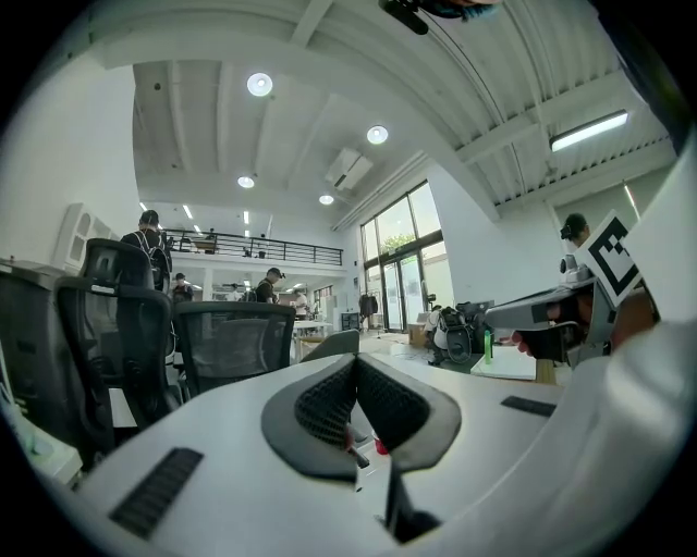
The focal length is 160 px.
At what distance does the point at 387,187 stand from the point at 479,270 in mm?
3375

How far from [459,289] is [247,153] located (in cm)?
630.0

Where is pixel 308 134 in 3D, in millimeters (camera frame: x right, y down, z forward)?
(-1025, -3469, 3256)

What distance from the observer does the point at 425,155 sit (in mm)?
3423

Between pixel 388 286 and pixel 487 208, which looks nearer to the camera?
pixel 487 208

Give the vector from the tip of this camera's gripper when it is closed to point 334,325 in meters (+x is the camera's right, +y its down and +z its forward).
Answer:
(-0.555, 1.763, 5.537)

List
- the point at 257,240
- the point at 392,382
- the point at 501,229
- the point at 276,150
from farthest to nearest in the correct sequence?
1. the point at 257,240
2. the point at 276,150
3. the point at 501,229
4. the point at 392,382

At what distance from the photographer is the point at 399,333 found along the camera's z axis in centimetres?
442.6

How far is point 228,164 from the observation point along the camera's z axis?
11.717ft

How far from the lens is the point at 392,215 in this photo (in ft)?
16.570

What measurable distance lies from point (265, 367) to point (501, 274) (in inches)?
147.98

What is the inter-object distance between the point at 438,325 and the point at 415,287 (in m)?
2.334

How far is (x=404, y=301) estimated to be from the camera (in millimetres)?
4494

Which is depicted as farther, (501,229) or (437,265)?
(437,265)

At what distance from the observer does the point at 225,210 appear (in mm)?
4229

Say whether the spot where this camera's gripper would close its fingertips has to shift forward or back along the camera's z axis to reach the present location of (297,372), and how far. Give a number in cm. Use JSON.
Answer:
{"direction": "back", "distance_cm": 3.3}

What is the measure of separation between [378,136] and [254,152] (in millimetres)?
3288

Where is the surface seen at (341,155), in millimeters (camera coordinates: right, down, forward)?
(-236, -3162, 3767)

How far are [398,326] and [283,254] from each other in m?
4.293

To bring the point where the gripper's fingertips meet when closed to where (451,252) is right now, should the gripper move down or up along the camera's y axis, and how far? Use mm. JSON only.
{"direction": "up", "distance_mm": 542}

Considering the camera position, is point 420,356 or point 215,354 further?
point 420,356

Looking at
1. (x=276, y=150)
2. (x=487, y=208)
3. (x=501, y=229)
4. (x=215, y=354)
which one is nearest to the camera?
(x=215, y=354)

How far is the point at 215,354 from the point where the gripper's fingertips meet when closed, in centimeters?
69.6

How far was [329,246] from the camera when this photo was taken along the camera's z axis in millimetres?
6259

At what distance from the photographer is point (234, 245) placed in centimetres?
443.9

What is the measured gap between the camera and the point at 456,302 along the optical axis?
313.9 centimetres

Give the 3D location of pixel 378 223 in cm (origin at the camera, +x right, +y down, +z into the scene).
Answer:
(97.7, -178.6, 553.3)
